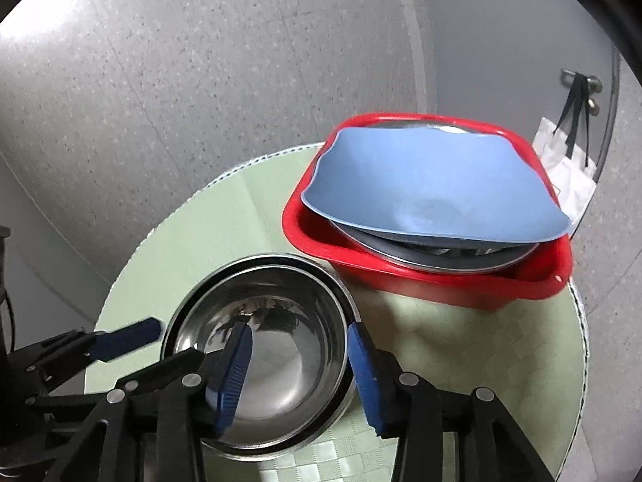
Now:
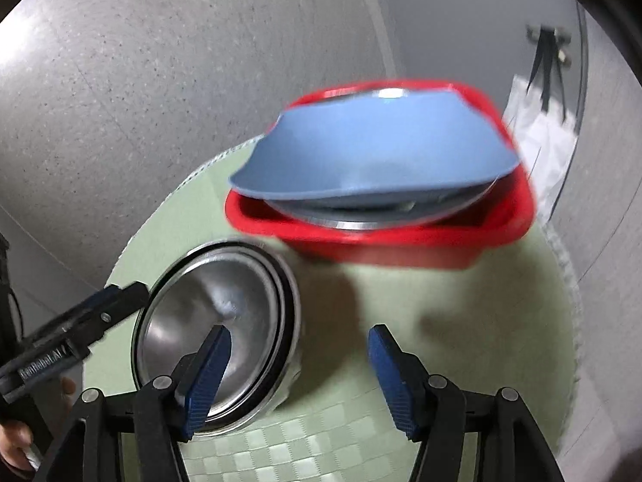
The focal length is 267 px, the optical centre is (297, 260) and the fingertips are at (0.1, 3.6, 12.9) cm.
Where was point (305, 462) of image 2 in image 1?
out of view
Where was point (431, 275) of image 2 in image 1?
[464, 314]
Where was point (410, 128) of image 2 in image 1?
[461, 168]
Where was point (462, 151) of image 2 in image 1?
[510, 201]
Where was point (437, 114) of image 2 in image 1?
[489, 160]
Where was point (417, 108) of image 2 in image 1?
[471, 150]
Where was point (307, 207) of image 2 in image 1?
[363, 234]
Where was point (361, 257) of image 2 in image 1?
[405, 289]
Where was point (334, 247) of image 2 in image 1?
[381, 276]
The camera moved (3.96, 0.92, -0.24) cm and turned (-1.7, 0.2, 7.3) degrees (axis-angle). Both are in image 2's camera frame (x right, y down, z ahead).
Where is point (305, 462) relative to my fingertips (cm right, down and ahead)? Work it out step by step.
In image 1: out of view, so can't triangulate
Depth by eye: about 14.6 cm
Right of the camera: about 0.6 cm
Down from the camera: about 14.0 cm
Offset = (right, down, depth) - fingertips = (0.6, 14.0, 14.6) - (0.1, 3.6, 12.9) = (0.5, 10.4, 1.7) cm
Between the fingers? no
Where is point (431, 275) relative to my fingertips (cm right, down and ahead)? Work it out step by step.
In image 1: (464, 314)
Lens distortion: too large to triangulate
Depth by eye: about 19.1 cm
Right of the camera: about 10.6 cm
Down from the camera: about 1.2 cm
Offset = (right, down, depth) - fingertips = (10.6, 1.2, 19.1) - (0.1, 3.6, 12.9) = (10.5, -2.4, 6.2) cm
Between the fingers? no
